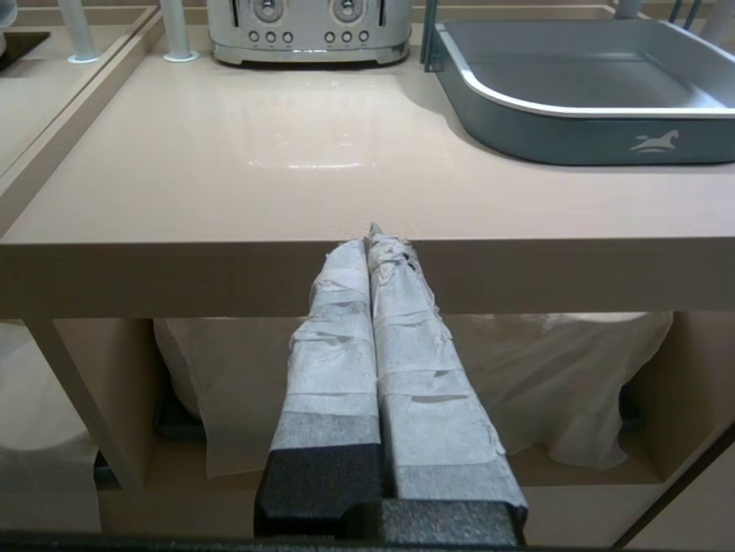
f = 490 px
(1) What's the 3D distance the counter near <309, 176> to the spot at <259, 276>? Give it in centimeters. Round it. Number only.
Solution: 12
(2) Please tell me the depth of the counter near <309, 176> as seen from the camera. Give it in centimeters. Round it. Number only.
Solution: 49
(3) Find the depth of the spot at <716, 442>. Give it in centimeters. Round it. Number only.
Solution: 74
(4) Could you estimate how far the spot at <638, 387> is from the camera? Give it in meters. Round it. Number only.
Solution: 0.82
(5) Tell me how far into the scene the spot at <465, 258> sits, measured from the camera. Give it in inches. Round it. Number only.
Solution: 17
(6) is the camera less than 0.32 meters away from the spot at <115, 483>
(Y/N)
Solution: N
